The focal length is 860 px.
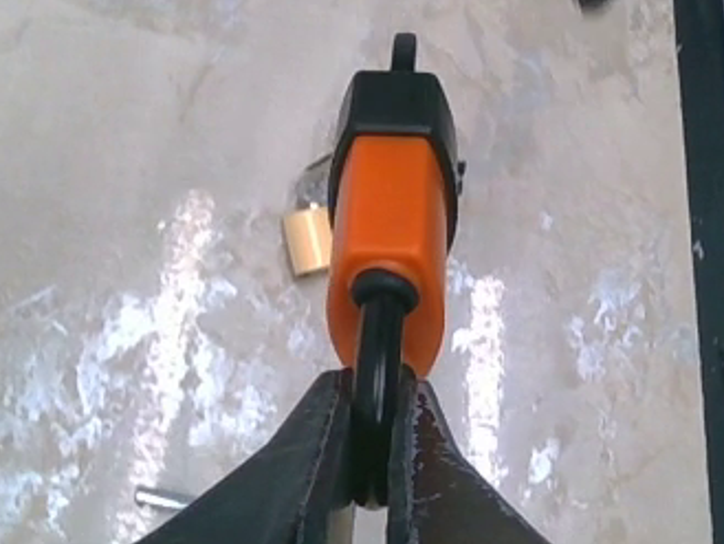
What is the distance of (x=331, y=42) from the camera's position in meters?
0.401

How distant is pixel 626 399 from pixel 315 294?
0.137 metres

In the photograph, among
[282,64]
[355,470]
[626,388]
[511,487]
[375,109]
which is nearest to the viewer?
[355,470]

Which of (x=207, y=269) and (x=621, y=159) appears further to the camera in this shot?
(x=621, y=159)

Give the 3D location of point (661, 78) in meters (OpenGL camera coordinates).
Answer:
(0.151, 0.098, -0.421)

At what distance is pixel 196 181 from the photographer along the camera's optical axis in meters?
0.365

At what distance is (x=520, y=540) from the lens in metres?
0.081

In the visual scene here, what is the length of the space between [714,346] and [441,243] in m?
0.275

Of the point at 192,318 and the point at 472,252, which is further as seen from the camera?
the point at 472,252

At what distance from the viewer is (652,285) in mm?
376

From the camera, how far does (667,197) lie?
395mm

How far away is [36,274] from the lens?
342mm

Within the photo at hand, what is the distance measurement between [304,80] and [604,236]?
153mm

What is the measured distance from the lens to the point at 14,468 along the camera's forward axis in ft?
1.030

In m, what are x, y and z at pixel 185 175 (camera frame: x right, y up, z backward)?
(-0.073, 0.041, -0.366)

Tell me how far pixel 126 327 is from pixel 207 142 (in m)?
0.088

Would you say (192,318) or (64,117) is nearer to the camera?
(192,318)

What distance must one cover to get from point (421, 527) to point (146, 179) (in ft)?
0.985

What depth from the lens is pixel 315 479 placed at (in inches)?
3.97

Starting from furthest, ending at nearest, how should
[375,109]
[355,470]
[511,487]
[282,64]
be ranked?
[282,64]
[511,487]
[375,109]
[355,470]

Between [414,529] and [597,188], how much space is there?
330 mm

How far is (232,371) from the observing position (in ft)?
1.106

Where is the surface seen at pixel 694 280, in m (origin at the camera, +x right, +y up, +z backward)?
(0.153, -0.004, -0.384)
